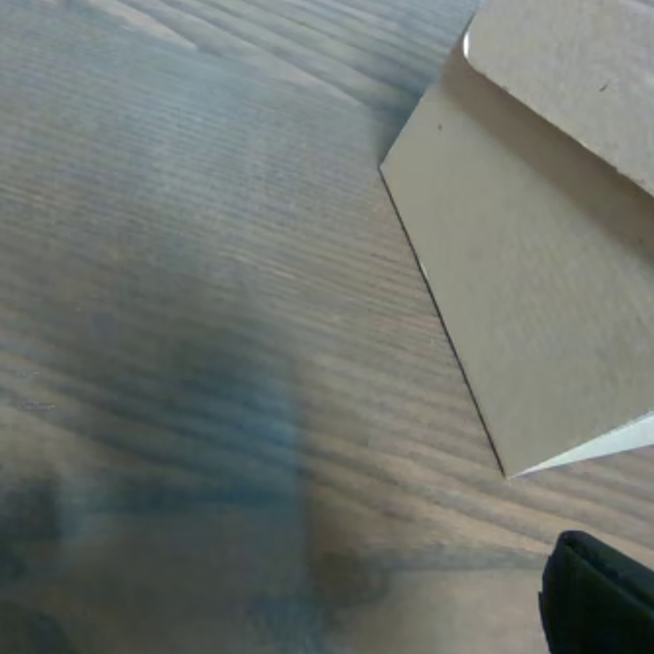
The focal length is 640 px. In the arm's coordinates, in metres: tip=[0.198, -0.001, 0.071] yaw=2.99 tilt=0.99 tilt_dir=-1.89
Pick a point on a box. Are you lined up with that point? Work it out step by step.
Box: pixel (627, 337)
Spot straight below the gripper: (163, 619)
Gap right in the picture ≈ 0.105 m
Gap up in the picture ≈ 0.063 m
Picture right, in the arm's axes = (cos(yaw), sin(yaw)) = (cos(2.99), sin(2.99)) = (-0.989, 0.151)
Picture up, in the arm's axes = (-sin(yaw), cos(yaw)) = (-0.151, -0.989)
Move = gap right · picture right + gap up · picture up = 0.105 · (-0.989, 0.151) + 0.063 · (-0.151, -0.989) = (-0.113, -0.046) m
Target = tip + move = (0.198, -0.001) + (-0.113, -0.046) = (0.085, -0.047) m
Length of the move = √((-0.113)² + (-0.046)²) = 0.122 m
Lined up (within 0.02 m)? 0.122 ≥ 0.02, so no
